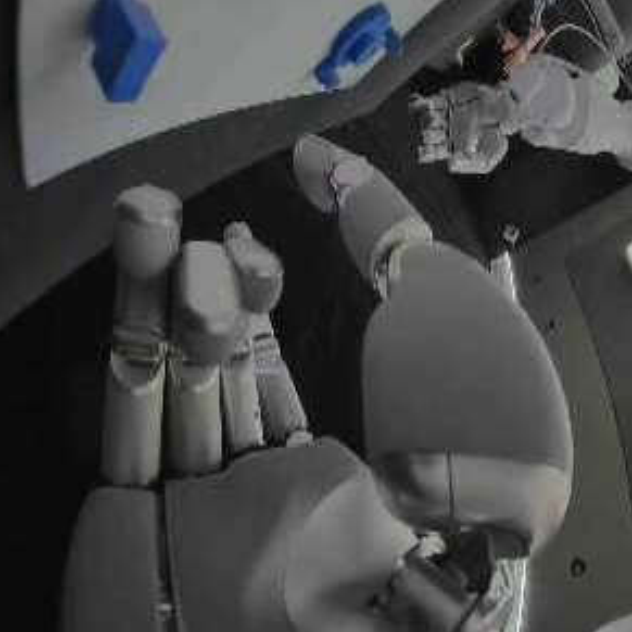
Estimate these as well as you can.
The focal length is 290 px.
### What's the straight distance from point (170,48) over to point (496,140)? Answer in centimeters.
40.1 centimeters

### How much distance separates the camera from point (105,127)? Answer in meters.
0.106 meters

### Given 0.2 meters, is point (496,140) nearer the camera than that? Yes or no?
no

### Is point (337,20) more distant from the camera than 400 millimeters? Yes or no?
no

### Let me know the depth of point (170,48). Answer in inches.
3.7 inches

